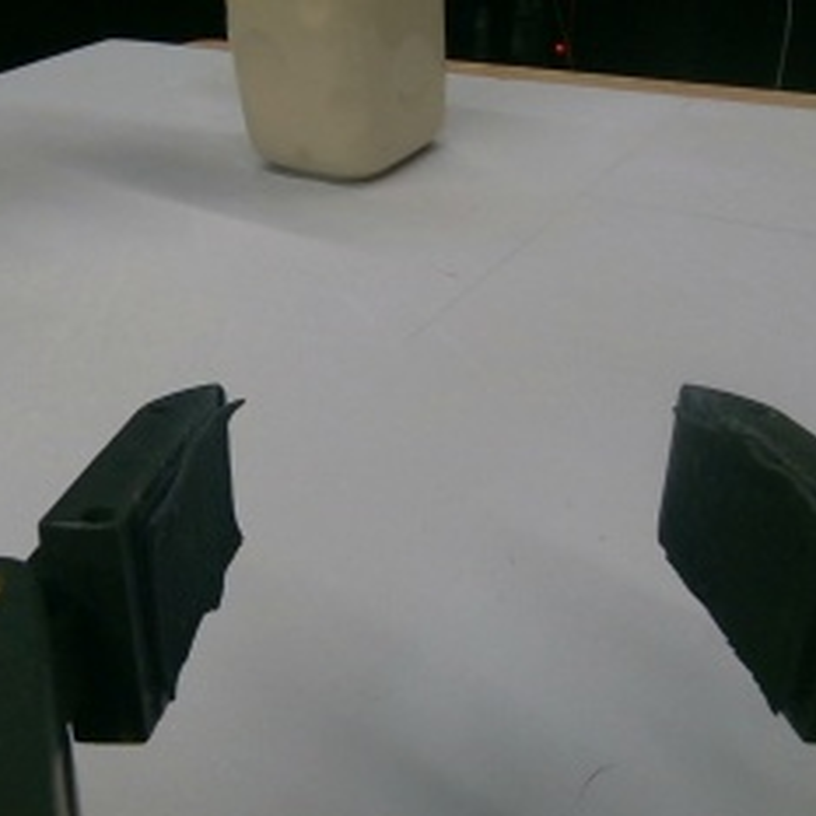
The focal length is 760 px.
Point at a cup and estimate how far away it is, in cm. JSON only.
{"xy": [337, 82], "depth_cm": 31.8}
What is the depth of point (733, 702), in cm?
14.0
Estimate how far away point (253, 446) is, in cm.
20.9
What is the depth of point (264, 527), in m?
0.185
